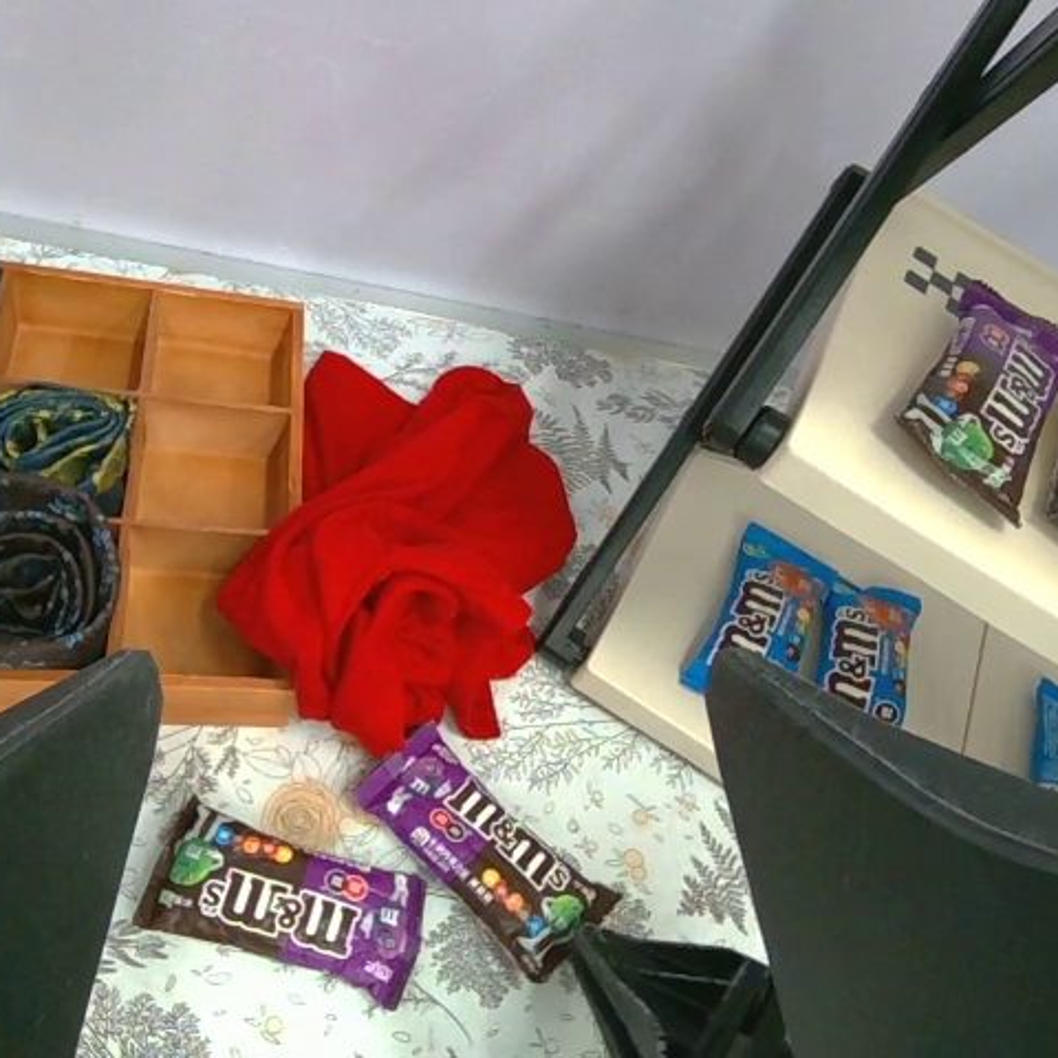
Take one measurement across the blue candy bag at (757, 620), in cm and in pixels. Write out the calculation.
Physical size ≈ 5.2 cm
Endpoints: (724, 606), (806, 642)
Size in the image = sqrt((806 - 724)^2 + (642 - 606)^2) = 90 px
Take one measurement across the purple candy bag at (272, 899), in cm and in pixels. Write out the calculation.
Physical size ≈ 12.5 cm
Endpoints: (162, 861), (418, 950)
Size in the image = sqrt((418 - 162)^2 + (950 - 861)^2) = 271 px
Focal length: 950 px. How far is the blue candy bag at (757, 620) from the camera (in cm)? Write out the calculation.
Depth = focal length * physical size / size in the image = 950 * 5.2 / 90 = 54.9 cm
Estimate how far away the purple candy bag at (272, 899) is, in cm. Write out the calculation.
Depth = focal length * physical size / size in the image = 950 * 12.5 / 271 = 43.8 cm
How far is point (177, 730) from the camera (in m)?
0.477
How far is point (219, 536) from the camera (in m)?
0.493
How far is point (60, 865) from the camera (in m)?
0.109
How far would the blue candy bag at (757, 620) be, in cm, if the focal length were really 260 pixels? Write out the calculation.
Depth = focal length * physical size / size in the image = 260 * 5.2 / 90 = 15.0 cm
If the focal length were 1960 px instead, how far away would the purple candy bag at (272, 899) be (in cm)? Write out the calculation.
Depth = focal length * physical size / size in the image = 1960 * 12.5 / 271 = 90.4 cm
